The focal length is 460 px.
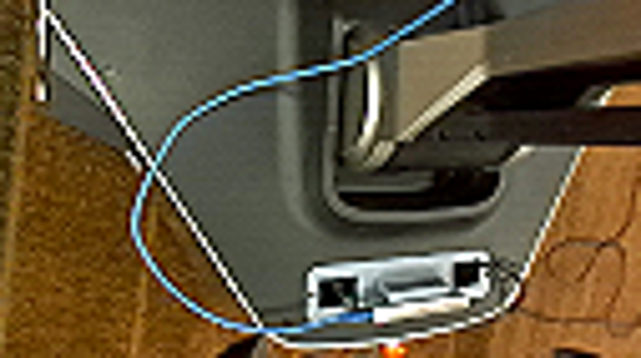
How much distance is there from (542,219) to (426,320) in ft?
0.638

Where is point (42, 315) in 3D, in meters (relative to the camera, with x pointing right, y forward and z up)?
(-0.404, 0.687, -0.199)

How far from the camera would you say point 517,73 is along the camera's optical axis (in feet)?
0.851

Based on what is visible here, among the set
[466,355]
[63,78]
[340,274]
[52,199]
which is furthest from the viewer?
[466,355]

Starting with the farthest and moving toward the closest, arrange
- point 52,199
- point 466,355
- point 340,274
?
point 466,355 → point 52,199 → point 340,274

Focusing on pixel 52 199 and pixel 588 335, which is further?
pixel 588 335

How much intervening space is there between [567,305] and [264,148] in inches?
39.75

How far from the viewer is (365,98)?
357 mm

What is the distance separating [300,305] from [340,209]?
104 millimetres

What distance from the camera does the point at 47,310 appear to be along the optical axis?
687 mm

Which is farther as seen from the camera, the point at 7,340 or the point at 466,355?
the point at 466,355

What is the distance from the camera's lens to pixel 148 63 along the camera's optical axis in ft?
1.261

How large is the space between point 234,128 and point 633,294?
124.5cm

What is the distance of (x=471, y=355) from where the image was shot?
101.2 centimetres

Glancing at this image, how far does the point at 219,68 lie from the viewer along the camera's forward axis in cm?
39.7

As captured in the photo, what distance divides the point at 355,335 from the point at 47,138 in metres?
0.501

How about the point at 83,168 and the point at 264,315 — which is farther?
the point at 83,168

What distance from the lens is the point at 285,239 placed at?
432 millimetres

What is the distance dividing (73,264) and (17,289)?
78mm

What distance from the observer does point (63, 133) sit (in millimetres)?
651

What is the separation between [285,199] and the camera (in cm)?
42.6

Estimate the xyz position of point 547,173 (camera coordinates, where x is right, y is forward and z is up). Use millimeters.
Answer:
(276, 550, 6)

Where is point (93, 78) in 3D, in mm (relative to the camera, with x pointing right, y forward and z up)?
(-180, 366, 80)
